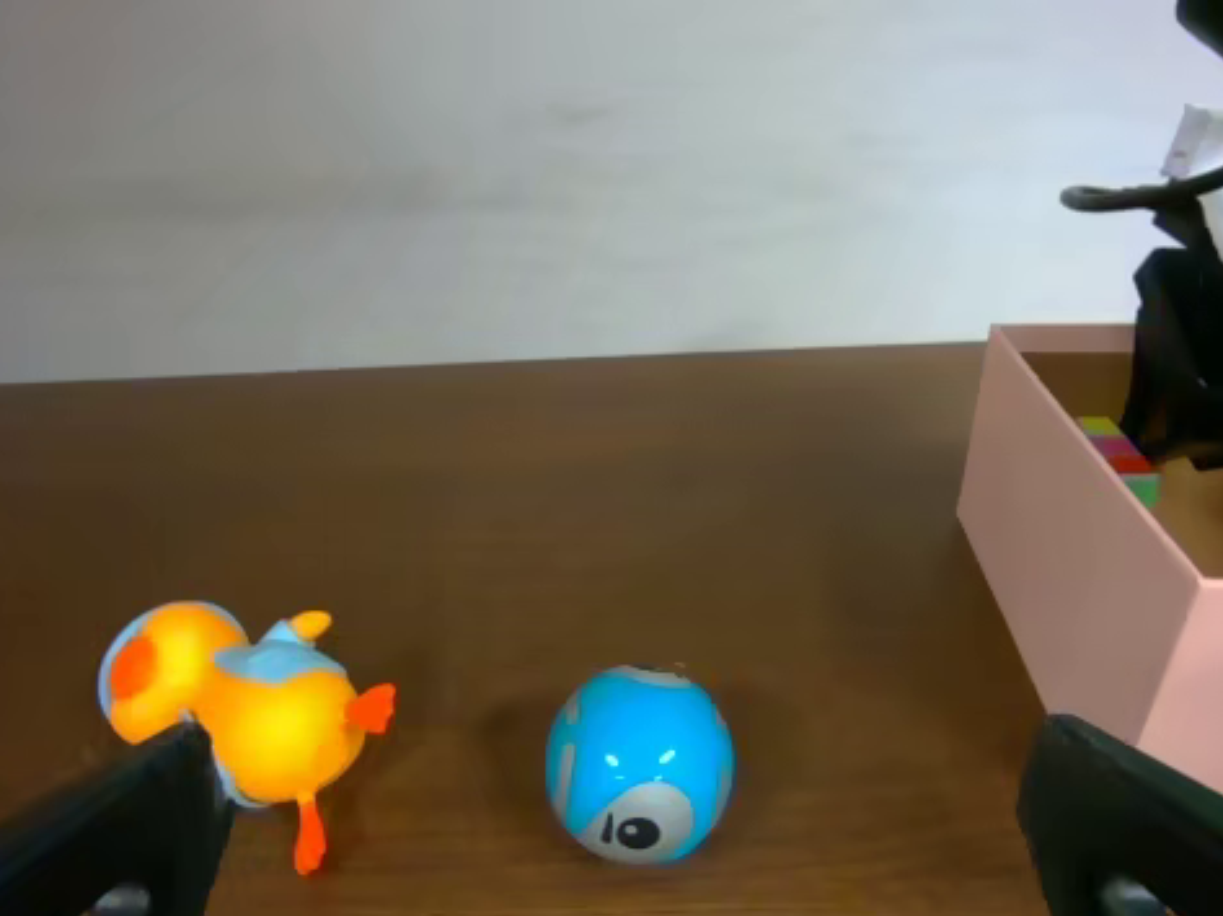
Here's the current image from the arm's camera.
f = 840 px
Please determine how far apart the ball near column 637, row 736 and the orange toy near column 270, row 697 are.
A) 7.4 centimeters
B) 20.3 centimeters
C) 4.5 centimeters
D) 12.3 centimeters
D)

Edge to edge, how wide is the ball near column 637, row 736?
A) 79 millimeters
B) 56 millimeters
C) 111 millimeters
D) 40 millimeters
B)

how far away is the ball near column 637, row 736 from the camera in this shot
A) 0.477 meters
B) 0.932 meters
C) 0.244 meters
C)

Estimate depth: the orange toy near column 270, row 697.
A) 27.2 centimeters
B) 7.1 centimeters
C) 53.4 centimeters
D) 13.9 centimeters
A)

